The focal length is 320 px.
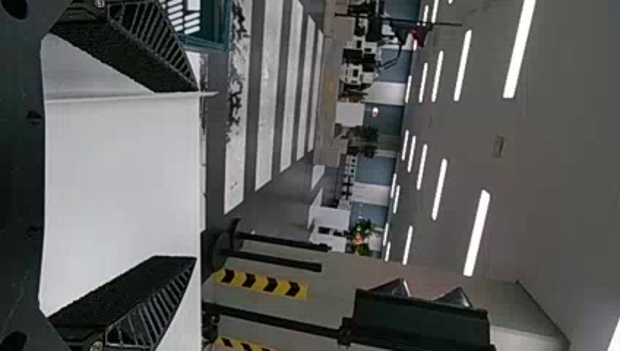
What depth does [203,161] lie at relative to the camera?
2265 mm

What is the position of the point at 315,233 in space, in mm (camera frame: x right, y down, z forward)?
(124, 1486, 7957)

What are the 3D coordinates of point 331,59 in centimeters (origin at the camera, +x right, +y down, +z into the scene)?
(45.1, -246.7, 679.7)

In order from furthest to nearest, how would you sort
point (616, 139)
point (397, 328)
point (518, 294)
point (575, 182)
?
1. point (518, 294)
2. point (575, 182)
3. point (616, 139)
4. point (397, 328)

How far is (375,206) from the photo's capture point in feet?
46.270

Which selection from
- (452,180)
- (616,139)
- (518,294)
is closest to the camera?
(616,139)

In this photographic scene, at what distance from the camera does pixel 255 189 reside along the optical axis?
341.3cm

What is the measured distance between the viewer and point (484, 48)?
484.0cm

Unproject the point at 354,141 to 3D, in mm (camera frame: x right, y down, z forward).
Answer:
(1951, -1447, 13968)

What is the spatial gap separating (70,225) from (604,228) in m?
2.784

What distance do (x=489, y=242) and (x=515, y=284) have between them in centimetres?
87.9

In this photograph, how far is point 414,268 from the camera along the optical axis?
120.47 inches

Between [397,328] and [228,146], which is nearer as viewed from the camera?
[397,328]

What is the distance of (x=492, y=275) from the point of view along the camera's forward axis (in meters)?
3.520

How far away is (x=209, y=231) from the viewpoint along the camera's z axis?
2504 millimetres

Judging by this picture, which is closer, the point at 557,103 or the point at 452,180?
the point at 557,103

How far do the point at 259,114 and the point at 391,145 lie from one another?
36.755 ft

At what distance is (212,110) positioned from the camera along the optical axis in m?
2.292

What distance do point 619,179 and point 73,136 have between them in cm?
276.3

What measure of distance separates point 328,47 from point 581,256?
5.597m

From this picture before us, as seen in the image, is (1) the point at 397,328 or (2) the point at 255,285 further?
(2) the point at 255,285

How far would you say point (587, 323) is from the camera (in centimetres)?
208.7

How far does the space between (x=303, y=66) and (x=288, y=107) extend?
2.946ft
